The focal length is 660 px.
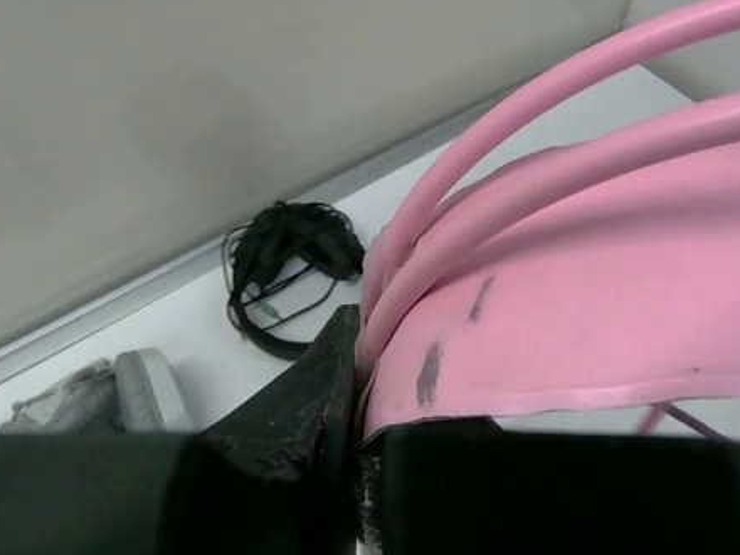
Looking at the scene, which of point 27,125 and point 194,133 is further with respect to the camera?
point 194,133

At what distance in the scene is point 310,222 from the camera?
0.720 metres

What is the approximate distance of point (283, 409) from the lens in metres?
0.089

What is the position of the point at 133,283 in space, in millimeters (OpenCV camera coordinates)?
(-275, 6, 789)

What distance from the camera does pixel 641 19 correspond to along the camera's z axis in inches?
36.18

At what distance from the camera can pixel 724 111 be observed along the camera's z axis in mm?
76

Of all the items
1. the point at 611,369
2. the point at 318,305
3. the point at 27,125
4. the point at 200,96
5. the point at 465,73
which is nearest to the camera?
the point at 611,369

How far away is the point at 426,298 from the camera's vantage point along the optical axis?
0.101m

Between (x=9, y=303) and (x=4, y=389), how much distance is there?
3.57 inches

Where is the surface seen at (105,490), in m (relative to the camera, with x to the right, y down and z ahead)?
(-0.013, 0.011, 0.034)

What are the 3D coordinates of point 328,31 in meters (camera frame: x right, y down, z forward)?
(-0.043, -0.258, 0.686)

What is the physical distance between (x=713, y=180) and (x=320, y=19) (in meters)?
0.649

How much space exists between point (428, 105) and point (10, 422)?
0.588m

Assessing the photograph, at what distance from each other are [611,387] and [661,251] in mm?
18

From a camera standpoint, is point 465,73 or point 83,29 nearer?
point 83,29

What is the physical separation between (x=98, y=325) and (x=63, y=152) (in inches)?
8.59

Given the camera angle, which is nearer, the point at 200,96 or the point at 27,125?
the point at 27,125

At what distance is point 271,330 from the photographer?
0.732 metres

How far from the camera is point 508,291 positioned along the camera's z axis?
87 millimetres

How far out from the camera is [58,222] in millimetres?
683

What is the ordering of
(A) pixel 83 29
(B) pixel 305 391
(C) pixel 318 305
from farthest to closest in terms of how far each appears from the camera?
(C) pixel 318 305 > (A) pixel 83 29 > (B) pixel 305 391

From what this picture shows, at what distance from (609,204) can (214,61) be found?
616mm

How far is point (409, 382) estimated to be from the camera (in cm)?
9.3
